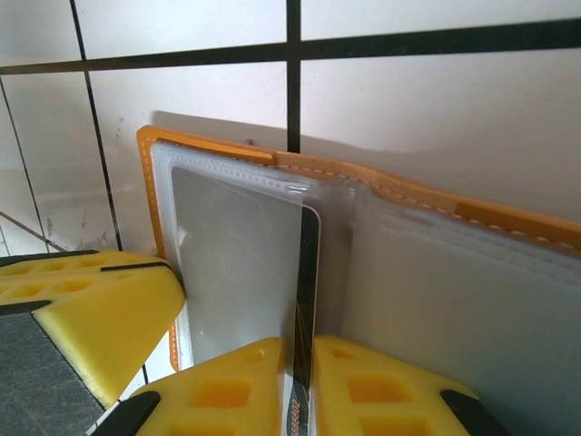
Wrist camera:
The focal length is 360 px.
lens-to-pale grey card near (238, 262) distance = 98mm.
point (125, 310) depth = 106mm.
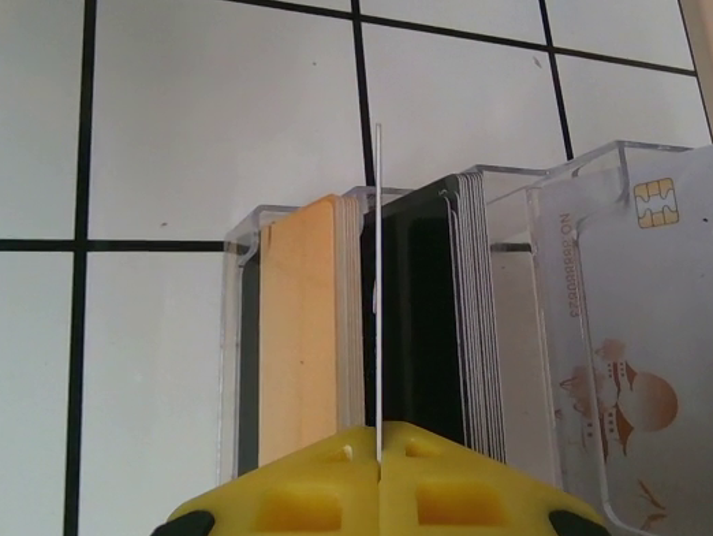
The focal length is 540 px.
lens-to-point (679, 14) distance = 296mm.
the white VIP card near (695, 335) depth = 113mm.
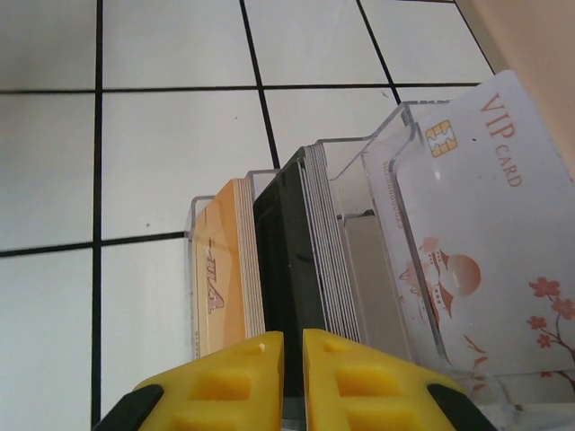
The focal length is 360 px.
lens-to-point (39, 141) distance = 193mm.
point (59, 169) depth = 189mm.
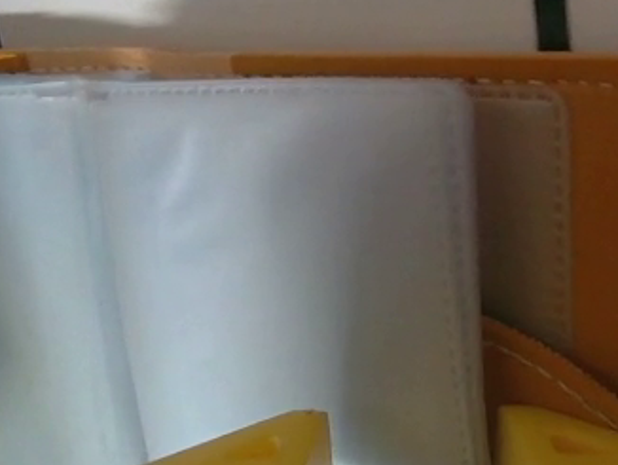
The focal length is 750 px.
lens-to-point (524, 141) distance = 85mm.
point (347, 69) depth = 96mm.
